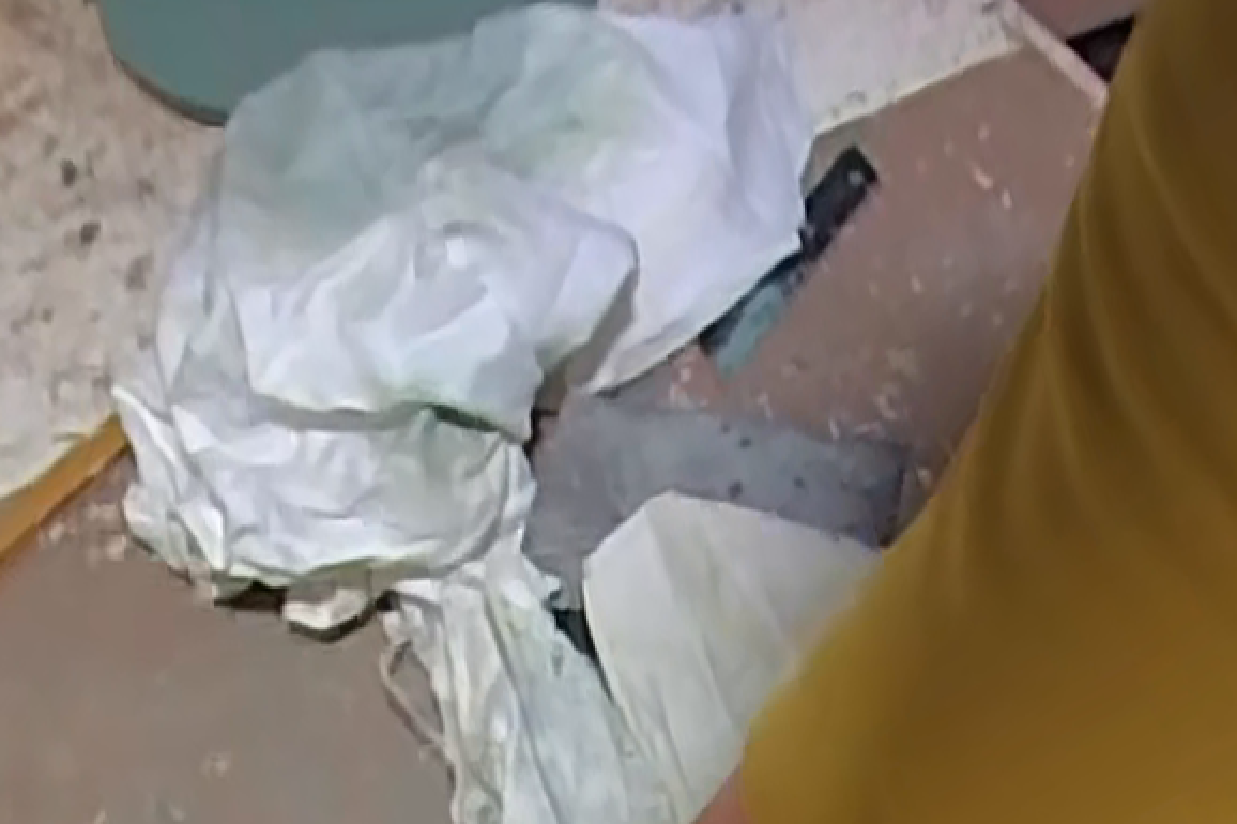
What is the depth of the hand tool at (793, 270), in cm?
52.3
